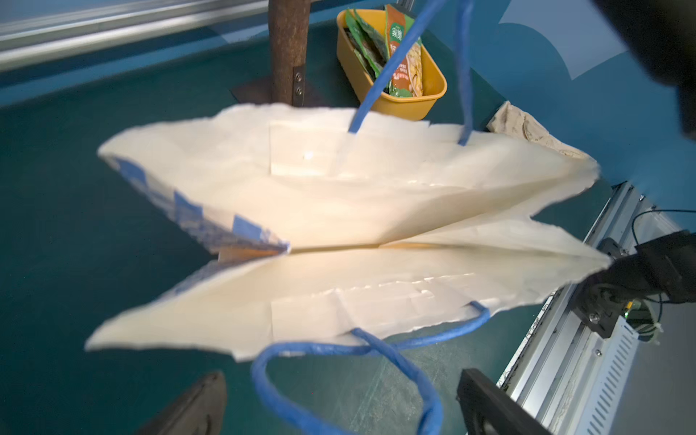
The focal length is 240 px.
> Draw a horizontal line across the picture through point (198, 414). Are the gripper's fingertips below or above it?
In the picture, the gripper's fingertips are above point (198, 414).
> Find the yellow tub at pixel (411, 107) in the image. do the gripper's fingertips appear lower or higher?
The gripper's fingertips are lower in the image.
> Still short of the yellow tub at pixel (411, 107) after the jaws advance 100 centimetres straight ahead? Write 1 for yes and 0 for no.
0
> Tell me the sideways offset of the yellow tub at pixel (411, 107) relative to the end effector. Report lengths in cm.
11.7 centimetres to the right to line up with the yellow tub at pixel (411, 107).
